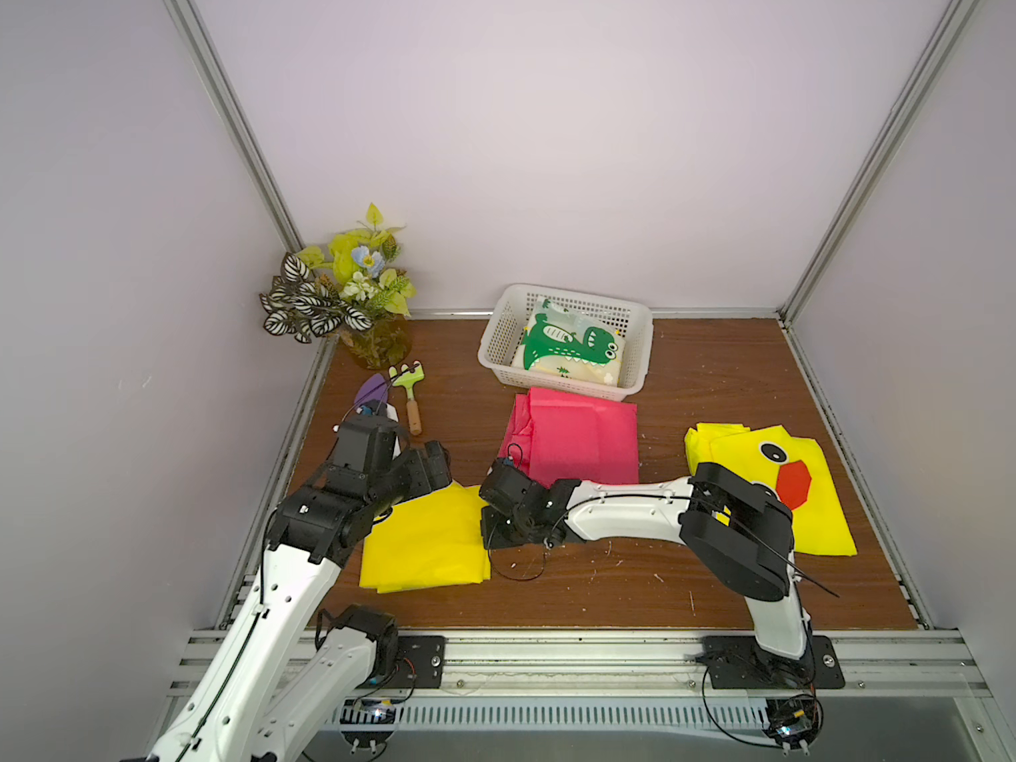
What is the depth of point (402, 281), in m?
0.986
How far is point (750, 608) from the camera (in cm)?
58.1
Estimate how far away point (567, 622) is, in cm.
79.1
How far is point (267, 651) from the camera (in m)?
0.423
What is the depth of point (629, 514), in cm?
55.8
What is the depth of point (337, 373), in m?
1.136
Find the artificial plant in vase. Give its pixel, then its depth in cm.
(355, 287), 96.7 cm
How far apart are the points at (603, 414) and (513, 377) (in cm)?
20.9
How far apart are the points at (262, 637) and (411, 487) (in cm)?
25.5
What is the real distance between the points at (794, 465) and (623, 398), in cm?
35.3
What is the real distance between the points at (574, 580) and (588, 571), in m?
0.029
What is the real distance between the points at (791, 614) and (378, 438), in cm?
52.1
